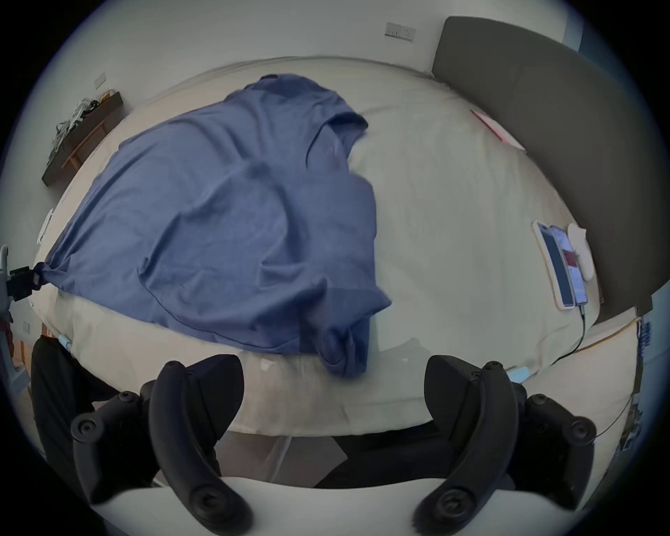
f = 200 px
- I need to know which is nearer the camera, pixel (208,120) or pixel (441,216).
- Pixel (441,216)
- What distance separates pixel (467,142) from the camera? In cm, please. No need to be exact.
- 29 centimetres
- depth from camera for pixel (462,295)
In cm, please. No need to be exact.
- 17 centimetres
